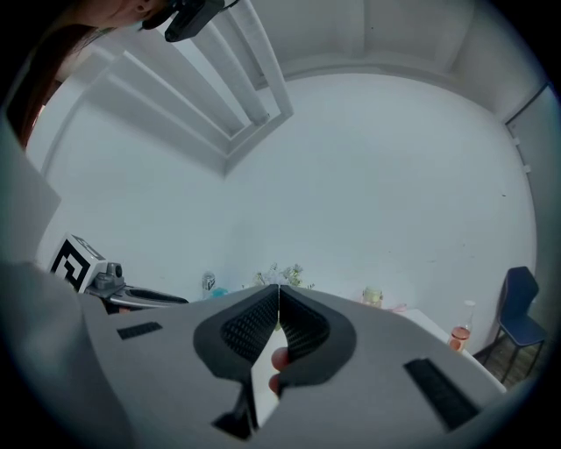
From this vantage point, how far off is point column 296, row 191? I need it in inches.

28.6 in.

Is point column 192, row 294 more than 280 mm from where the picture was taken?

Yes.

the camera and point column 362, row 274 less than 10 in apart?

No.

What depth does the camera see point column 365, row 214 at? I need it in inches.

23.6 in.

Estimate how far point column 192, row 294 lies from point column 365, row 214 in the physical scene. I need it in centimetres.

101.9 cm.

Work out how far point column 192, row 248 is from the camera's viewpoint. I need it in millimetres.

651 mm.

